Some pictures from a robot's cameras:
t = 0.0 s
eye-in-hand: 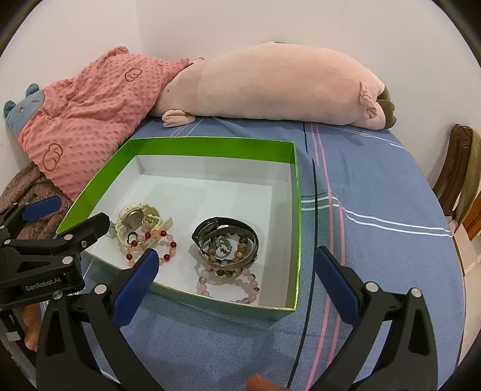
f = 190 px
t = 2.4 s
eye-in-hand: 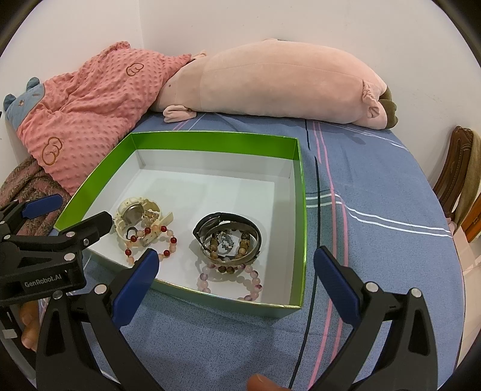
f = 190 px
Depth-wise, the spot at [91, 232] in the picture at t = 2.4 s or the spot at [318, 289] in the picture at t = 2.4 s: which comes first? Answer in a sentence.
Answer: It's the spot at [91, 232] in the picture at t = 2.4 s.
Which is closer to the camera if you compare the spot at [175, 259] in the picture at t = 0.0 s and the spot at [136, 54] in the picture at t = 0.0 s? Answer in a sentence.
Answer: The spot at [175, 259] in the picture at t = 0.0 s is in front.
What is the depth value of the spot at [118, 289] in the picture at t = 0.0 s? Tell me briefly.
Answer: About 2.5 in.
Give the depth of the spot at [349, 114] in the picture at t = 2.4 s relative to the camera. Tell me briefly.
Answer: About 14.5 in.
